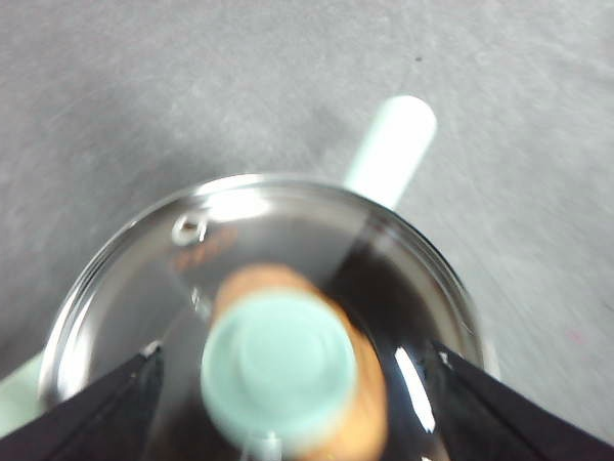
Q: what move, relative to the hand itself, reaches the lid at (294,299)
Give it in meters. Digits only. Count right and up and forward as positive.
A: -0.001, 0.007, 0.020
